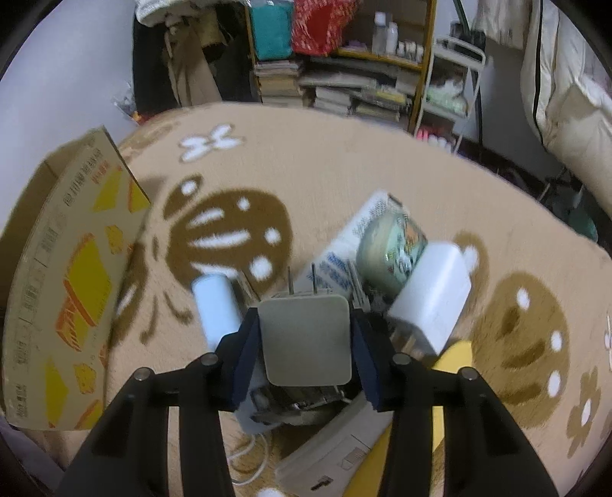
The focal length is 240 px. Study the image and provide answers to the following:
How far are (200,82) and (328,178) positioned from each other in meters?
1.000

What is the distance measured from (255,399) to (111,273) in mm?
170

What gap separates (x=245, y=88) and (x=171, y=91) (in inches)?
13.94

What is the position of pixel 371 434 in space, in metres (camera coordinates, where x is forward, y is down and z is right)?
(0.107, 0.109, 0.040)

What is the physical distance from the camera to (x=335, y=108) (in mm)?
873

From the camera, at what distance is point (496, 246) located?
0.623ft

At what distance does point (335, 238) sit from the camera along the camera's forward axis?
20.0 cm

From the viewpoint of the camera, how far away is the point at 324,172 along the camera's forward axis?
9.54 inches

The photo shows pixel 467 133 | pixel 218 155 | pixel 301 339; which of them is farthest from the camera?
pixel 467 133

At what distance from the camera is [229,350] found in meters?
0.084

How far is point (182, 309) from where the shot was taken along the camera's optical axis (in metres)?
0.169

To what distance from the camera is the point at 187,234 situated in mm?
203

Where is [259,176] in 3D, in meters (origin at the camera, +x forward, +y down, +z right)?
(0.239, -0.082, -0.050)

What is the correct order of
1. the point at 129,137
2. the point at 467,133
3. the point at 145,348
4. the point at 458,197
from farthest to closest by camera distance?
the point at 467,133 > the point at 129,137 > the point at 458,197 > the point at 145,348

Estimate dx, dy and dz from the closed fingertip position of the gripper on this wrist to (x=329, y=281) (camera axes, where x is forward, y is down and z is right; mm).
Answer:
(33, -17, 15)

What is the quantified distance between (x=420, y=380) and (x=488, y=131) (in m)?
1.335

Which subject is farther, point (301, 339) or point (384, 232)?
point (384, 232)

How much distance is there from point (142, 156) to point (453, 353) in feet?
1.525

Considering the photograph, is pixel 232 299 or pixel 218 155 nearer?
pixel 232 299

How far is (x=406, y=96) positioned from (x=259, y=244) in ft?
3.125

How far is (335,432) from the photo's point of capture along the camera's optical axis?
108mm

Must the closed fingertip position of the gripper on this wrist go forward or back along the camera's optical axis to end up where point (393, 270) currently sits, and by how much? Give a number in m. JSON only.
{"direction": "forward", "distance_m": 0.020}

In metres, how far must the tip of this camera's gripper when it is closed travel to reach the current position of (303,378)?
0.034

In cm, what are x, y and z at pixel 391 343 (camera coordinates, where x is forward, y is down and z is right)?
(8.5, 3.6, 3.4)

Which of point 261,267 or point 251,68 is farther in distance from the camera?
point 251,68

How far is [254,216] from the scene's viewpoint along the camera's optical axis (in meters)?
0.212

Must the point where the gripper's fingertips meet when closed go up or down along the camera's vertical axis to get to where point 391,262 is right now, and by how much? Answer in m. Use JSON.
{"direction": "up", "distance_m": 0.031}
